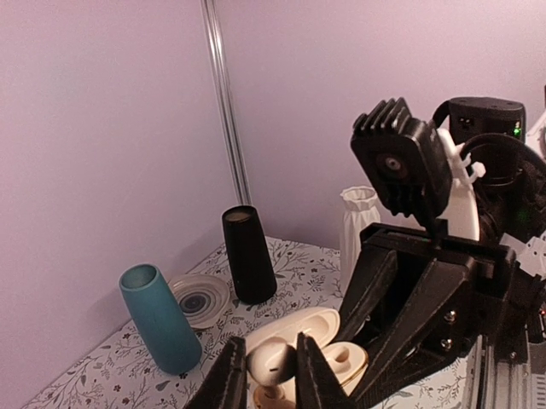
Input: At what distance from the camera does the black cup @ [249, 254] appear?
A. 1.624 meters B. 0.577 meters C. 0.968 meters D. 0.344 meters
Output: B
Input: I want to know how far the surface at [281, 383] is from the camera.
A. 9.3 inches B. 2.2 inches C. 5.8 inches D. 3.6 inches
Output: D
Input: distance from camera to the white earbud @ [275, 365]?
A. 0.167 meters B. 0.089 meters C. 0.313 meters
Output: B
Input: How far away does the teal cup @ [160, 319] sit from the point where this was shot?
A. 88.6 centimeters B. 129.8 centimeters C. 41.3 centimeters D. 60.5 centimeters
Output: C
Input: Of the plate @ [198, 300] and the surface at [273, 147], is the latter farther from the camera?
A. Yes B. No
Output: A
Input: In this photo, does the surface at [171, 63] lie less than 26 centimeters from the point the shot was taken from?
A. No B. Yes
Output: A
